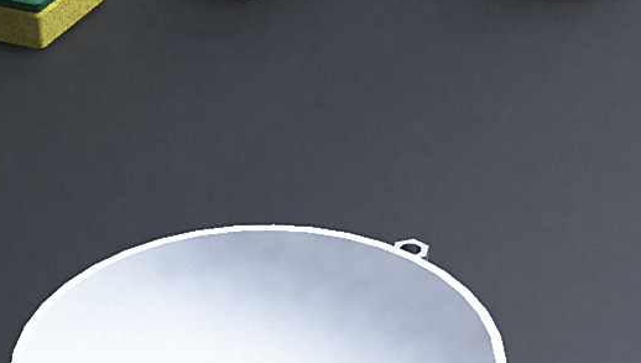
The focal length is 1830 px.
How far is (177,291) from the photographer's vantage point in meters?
0.627

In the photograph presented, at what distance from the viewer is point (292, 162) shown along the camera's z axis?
76.8cm

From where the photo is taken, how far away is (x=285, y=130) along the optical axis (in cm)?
79.2

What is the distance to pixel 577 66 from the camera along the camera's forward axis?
0.842 meters

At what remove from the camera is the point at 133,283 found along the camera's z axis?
619 millimetres

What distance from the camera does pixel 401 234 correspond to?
719 mm

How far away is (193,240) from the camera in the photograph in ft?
2.053

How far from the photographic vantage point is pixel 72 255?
70.8cm

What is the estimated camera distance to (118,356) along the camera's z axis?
2.008 feet
